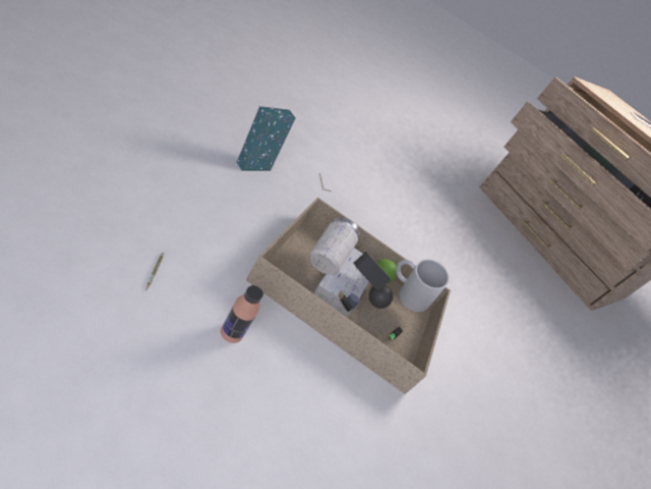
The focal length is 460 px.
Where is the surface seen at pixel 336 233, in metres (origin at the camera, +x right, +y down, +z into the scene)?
(0.023, -0.023, 0.997)

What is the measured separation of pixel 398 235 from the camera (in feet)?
4.356

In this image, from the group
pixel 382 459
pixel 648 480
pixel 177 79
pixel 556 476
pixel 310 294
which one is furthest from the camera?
pixel 177 79

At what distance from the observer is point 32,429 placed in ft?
1.976

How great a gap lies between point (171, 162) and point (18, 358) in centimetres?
57.4

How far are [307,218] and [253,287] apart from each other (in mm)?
432

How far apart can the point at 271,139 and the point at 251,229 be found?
25.8 cm

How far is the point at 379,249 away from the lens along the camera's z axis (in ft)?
3.733

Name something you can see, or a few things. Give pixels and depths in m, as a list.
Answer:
- mug (418,290): 0.990 m
- jar (335,246): 0.977 m
- box (371,271): 0.993 m
- ball (380,296): 1.029 m

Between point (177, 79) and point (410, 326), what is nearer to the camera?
point (410, 326)

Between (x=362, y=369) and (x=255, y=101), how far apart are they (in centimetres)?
96.8

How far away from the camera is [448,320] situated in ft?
3.808

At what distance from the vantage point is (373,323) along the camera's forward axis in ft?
3.368

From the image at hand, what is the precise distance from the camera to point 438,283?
1033 millimetres

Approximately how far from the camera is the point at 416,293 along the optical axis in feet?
3.281

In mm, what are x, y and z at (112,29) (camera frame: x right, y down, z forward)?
(-653, -659, 1403)

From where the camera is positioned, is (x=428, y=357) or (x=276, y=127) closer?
(x=428, y=357)

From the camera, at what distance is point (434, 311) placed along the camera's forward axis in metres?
1.112
